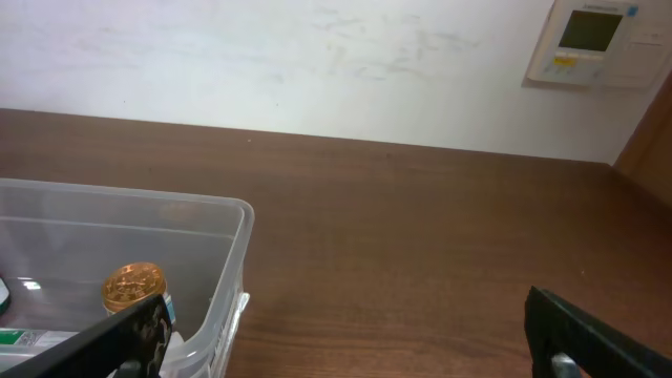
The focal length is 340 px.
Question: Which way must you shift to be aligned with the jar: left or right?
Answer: Left.

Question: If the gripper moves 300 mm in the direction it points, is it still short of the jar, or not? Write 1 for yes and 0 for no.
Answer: 0

